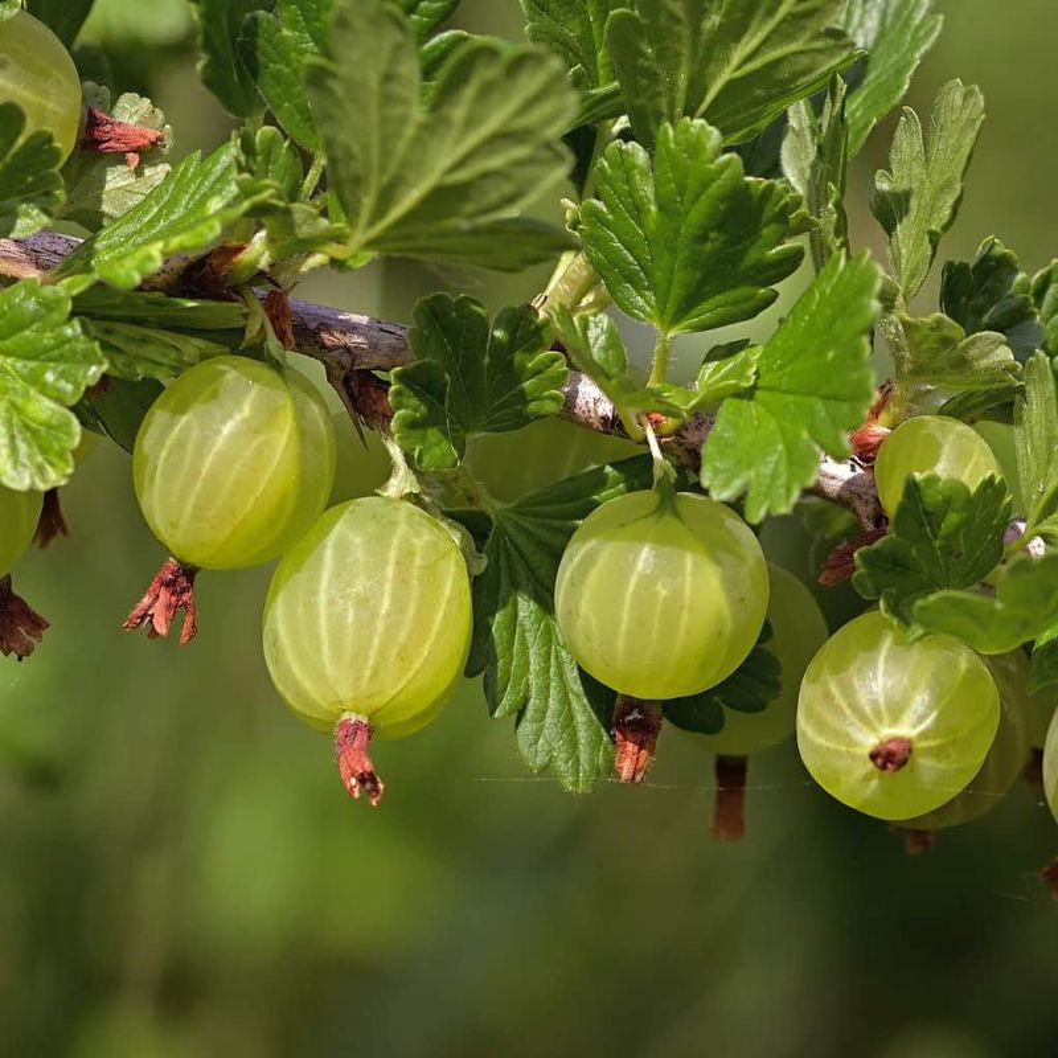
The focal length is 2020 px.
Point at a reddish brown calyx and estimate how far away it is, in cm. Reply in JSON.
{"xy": [357, 759], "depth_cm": 16.1}
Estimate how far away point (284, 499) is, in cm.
16.3
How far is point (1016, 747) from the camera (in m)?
0.188
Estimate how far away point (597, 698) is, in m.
0.180
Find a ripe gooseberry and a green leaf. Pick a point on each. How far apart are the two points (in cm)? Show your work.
Ripe gooseberry: pixel (369, 628), depth: about 16.3 cm
Green leaf: pixel (536, 634), depth: about 18.0 cm
Offset in the image plane: about 1.4 cm
Depth offset = 18.0 - 16.3 = 1.7 cm
Total distance = sqrt(offset in the image plane^2 + depth offset^2) = sqrt(1.4^2 + 1.7^2) = 2.2 cm
